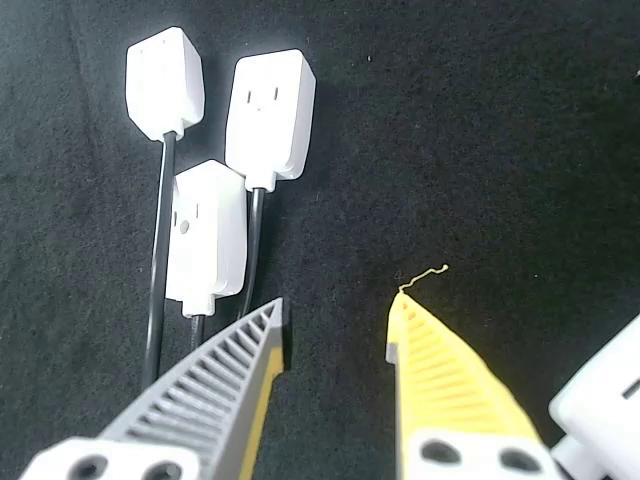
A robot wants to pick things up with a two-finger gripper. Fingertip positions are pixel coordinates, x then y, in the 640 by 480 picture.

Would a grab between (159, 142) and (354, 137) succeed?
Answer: No

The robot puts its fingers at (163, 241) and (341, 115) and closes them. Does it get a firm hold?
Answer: Yes

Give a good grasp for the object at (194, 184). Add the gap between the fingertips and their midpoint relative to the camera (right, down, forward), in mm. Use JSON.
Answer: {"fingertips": [[155, 176], [348, 102]], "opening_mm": 88, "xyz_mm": [-26, -38, 188]}

